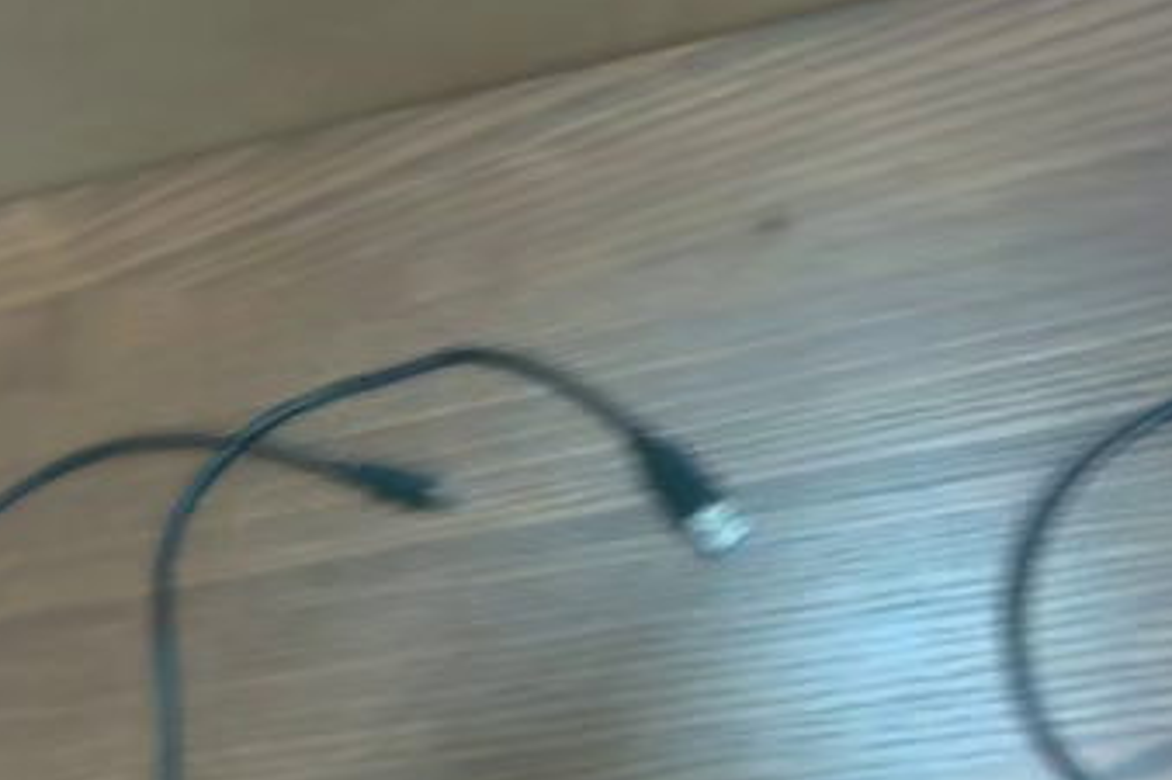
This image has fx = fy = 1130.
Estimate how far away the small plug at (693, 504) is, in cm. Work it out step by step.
Actual size: about 4.6 cm
Opposite edges: (635, 439), (732, 547)
Size in the image = sqrt((732 - 635)^2 + (547 - 439)^2) = 145 px
Distance = focal length * actual size / size in the image = 1130 * 4.6 / 145 = 35.8 cm
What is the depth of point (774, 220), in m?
0.376
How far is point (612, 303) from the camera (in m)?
0.380
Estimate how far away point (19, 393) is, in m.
0.418
